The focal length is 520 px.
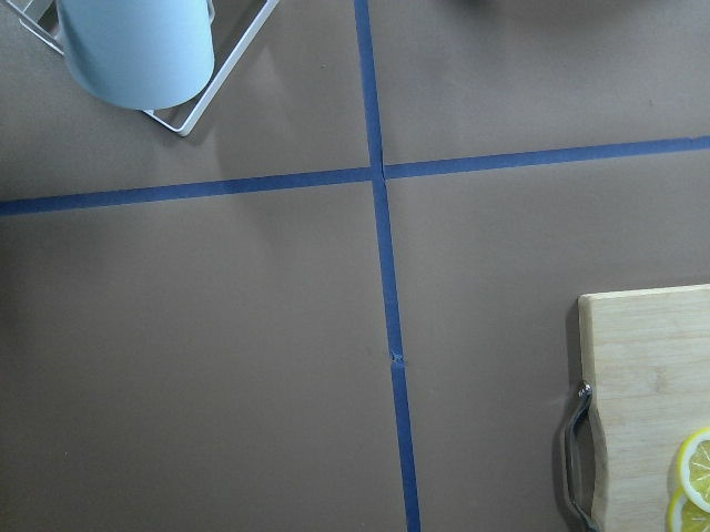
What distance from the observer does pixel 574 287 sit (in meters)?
0.375

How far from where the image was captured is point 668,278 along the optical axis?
14.92 inches

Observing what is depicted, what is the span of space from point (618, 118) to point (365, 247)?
0.208m

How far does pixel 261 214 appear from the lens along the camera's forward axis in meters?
0.362

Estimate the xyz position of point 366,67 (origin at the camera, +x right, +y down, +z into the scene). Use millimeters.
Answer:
(8, -143, 365)

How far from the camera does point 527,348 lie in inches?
14.70

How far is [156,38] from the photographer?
0.241 metres

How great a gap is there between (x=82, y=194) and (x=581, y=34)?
37.2 centimetres

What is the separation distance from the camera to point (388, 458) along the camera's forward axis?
36.8cm

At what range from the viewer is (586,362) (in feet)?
1.207

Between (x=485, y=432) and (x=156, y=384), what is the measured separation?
0.235 metres

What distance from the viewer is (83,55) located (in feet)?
0.800

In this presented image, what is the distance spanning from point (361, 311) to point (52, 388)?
0.219 m

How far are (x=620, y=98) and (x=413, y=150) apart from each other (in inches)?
6.22

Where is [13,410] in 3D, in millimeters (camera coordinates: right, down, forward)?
(-234, 97, 352)

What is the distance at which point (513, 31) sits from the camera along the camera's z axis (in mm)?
371

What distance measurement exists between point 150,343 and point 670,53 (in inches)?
16.92

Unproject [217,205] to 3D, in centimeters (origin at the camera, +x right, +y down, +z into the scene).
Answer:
(-9.6, -4.4, 36.0)
